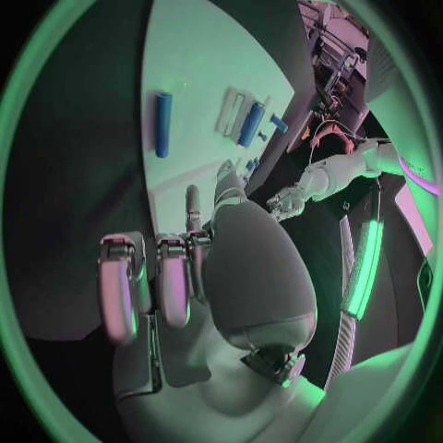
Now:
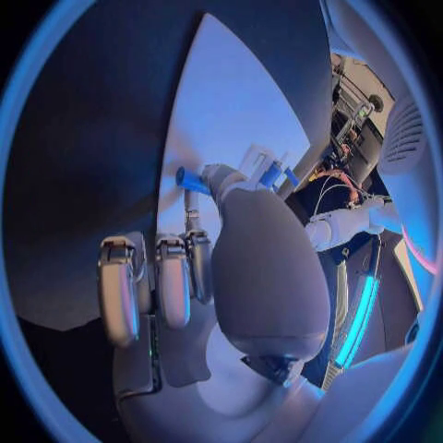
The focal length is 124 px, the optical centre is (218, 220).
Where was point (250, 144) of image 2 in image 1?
[227, 87]
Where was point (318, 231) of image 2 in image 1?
[315, 179]
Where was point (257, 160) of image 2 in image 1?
[235, 101]
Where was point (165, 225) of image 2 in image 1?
[155, 184]
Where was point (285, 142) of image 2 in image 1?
[265, 86]
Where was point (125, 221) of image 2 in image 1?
[114, 186]
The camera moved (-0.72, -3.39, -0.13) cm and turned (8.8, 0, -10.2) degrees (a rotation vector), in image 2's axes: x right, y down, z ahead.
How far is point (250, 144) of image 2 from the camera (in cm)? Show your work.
In image 1: (227, 87)
Lens distortion: too large to triangulate
Depth ≈ 14.2 cm
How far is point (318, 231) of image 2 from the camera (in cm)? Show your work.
In image 1: (315, 179)
Lens distortion: too large to triangulate
Depth ≈ 34.8 cm
